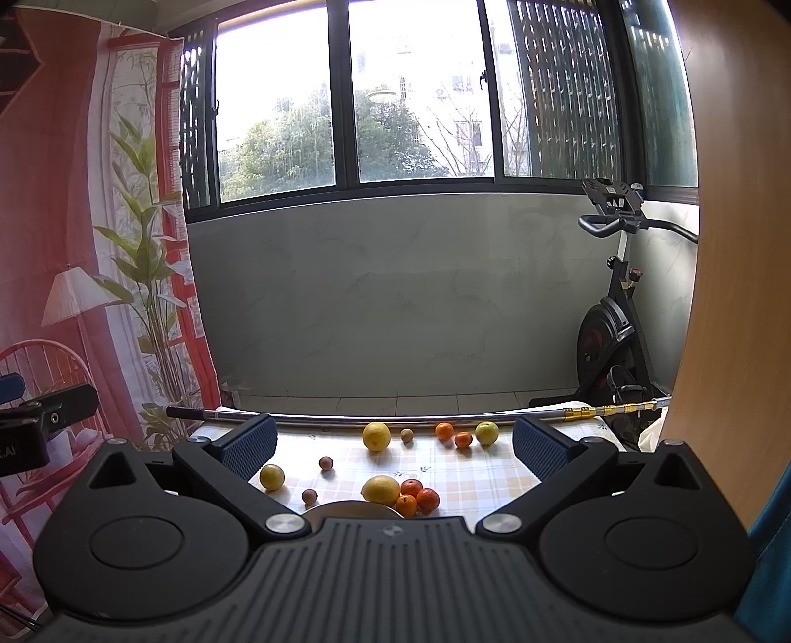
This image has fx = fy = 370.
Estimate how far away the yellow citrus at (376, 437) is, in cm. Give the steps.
Actual size ≈ 5.9 cm
Endpoints: (376, 422), (376, 452)
Size in the image = 452 - 422 = 30 px
Depth = focal length * actual size / size in the image = 370 * 5.9 / 30 = 72.8 cm
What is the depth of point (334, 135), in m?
1.63
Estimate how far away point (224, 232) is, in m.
1.69
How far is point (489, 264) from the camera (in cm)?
162.6
